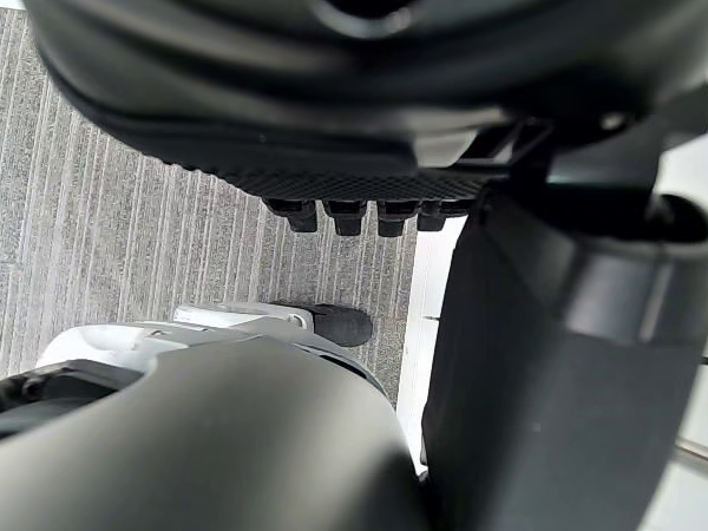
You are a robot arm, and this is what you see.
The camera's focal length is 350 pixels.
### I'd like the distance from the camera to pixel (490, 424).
~1.9 inches.

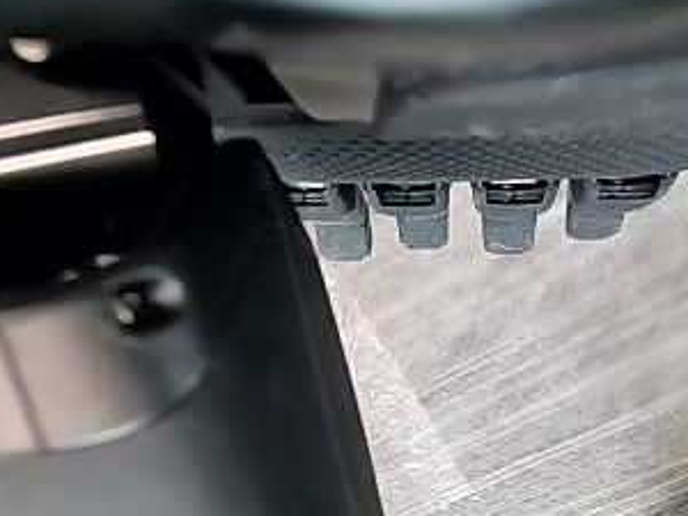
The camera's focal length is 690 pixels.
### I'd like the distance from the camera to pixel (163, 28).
~2.1 inches.

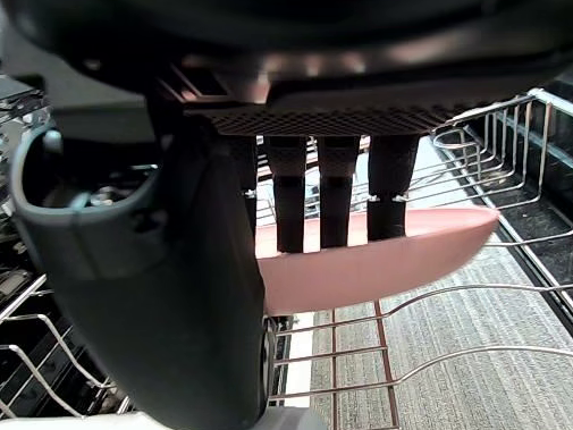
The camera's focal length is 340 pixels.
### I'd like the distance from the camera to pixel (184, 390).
~2.5 inches.

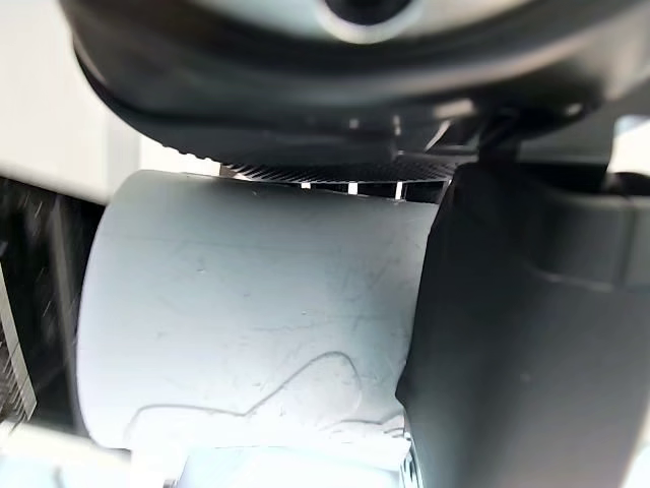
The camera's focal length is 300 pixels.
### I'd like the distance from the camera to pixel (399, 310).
~2.6 inches.

